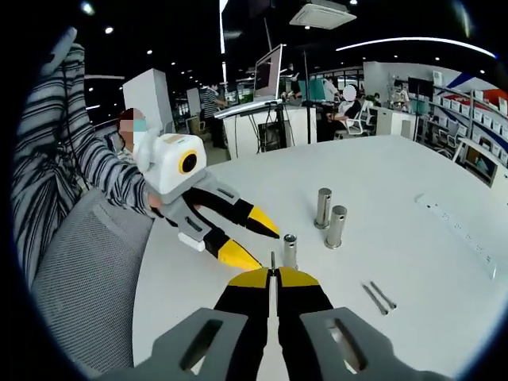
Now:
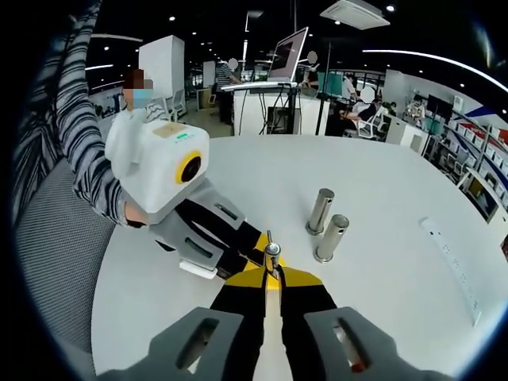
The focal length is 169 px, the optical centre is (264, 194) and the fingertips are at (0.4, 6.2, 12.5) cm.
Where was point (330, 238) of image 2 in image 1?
[334, 226]
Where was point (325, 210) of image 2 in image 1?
[327, 206]
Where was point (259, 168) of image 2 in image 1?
[263, 184]
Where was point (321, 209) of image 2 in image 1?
[323, 206]
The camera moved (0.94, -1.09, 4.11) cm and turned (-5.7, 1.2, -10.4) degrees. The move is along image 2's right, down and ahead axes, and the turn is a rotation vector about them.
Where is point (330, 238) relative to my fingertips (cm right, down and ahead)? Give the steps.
Same point in image 1: (334, 226)
Lens distortion: small
Without the rotation = (334, 226) rotated by (5.7, -1.2, 10.4) degrees = (324, 220)
Disparity in y = 220 − 238 = -18 px
Pixels from centre = 220 − 194 = 26 px
Depth = (focal length × move down − pixels from centre × move ahead) ÷ disparity = (169 × (-1.09) − 26 × 4.11) ÷ (-18) = (-184.21 − 106.86) ÷ (-18) = -291.07 ÷ (-18) = 16.2 cm
Right of the camera ≈ 6.9 cm
Down from the camera ≈ 4.6 cm
Offset = (right, down, depth) − fingertips = (6.9, 4.6, 16.2) − (0.4, 6.2, 12.5) = (6.5, -1.6, 3.7) cm
Between the fingers? no
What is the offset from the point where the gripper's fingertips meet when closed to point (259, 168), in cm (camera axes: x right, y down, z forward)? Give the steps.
Same point in image 1: (263, 184)
Lens distortion: small
Without the rotation = (263, 184) rotated by (5.7, -1.2, 10.4) degrees = (263, 167)
Disparity in x = 263 − 259 = 4 px, too small to triangulate
Depth ≈ 35.6 cm
Right of the camera = (x − centre x) × depth ÷ focal length = (259 − 264) × 35.6 ÷ 169 = -1.1 cm
Down from the camera = (y − centre y) × depth ÷ focal length = (168 − 194) × 35.6 ÷ 169 = -5.5 cm
Offset = (right, down, depth) − fingertips = (-1.1, -5.5, 35.6) − (0.4, 6.2, 12.5) = (-1.5, -11.7, 23.1) cm
Between the fingers? no
